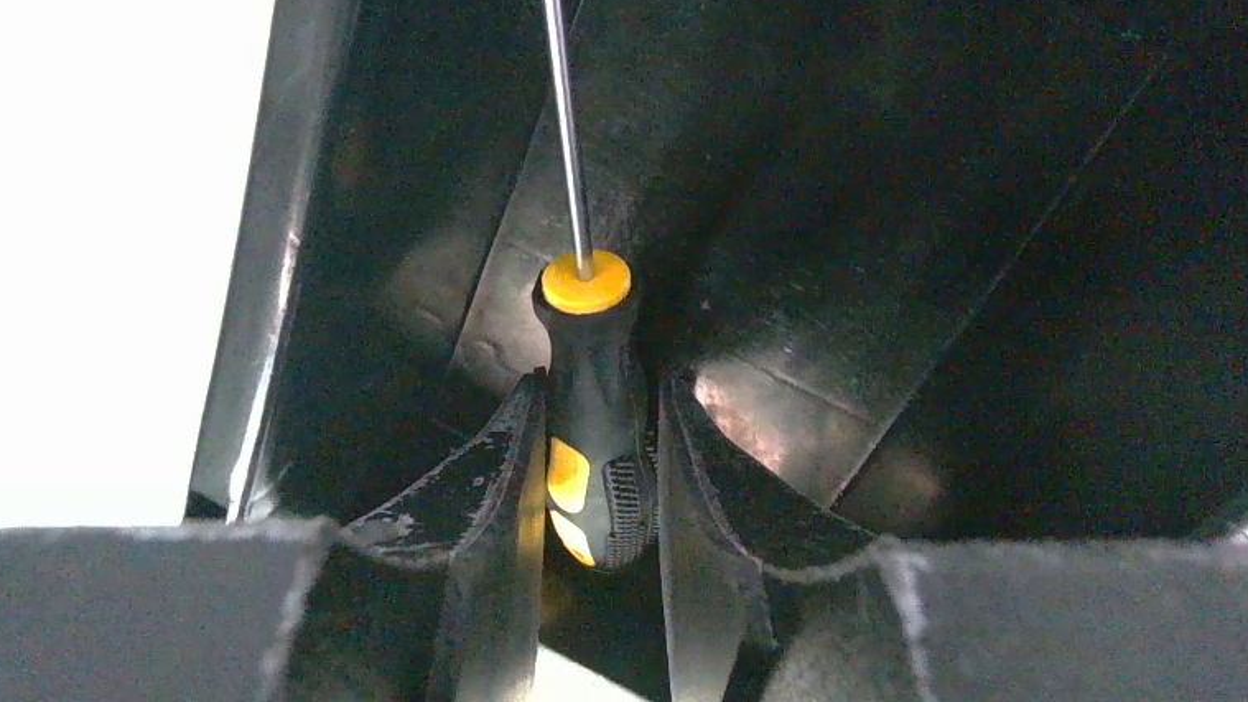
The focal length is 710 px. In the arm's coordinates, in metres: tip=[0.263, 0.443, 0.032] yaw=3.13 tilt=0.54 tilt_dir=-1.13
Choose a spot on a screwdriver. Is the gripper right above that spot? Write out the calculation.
Screwdriver: pixel (600, 480)
Where the gripper would land: (606, 387)
Gap right in the image ~ 0.005 m
Gap up in the image ~ -0.005 m
Image right, in the arm's axes = (cos(yaw), sin(yaw)) = (cos(3.13), sin(3.13)) = (-1.000, 0.012)
Image up, in the arm's axes = (-sin(yaw), cos(yaw)) = (-0.012, -1.000)
Move = gap right * image right + gap up * image up = 0.005 * (-1.000, 0.012) + (-0.005) * (-0.012, -1.000) = (-0.005, 0.005) m
Goal = tip + move = (0.263, 0.443) + (-0.005, 0.005) = (0.258, 0.448) m
Distance to move = sqrt((-0.005)**2 + 0.005**2) = 0.007 m
Lined up (within 0.02 m)? 0.007 < 0.02, so yes
